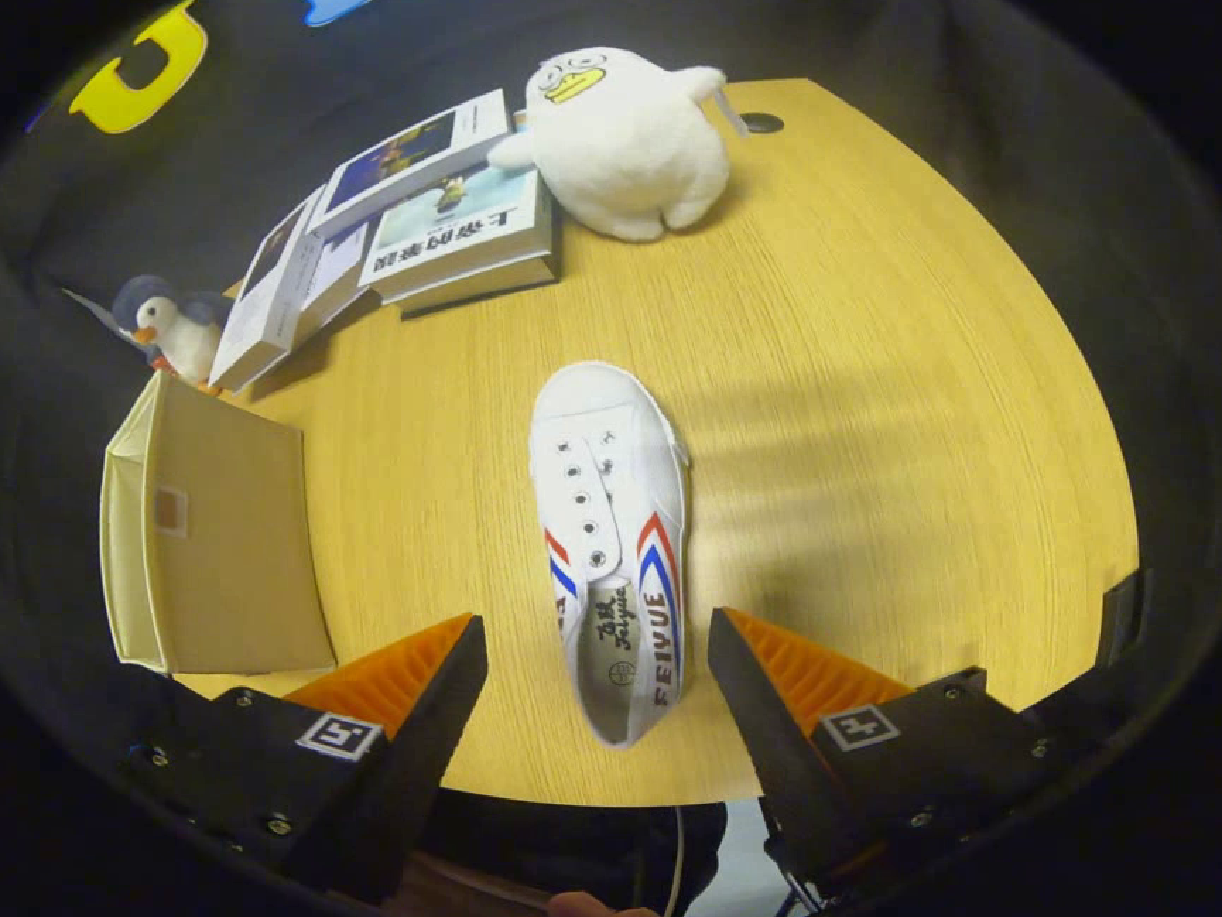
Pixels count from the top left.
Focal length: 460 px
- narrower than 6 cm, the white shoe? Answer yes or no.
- no
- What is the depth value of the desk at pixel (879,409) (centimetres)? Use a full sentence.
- The z-distance from the camera to the desk is 25.8 cm.
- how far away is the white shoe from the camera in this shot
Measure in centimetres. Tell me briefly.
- The white shoe is at a depth of 24.0 cm.
